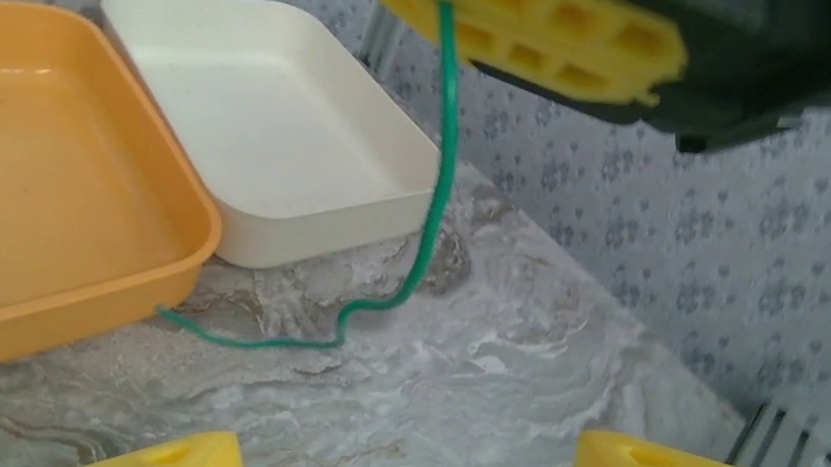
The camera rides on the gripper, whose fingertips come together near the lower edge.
The orange tray seen at (86,218) lies to the gripper's left.
By my estimate, the orange tray seen at (86,218) is 43.3 centimetres from the camera.
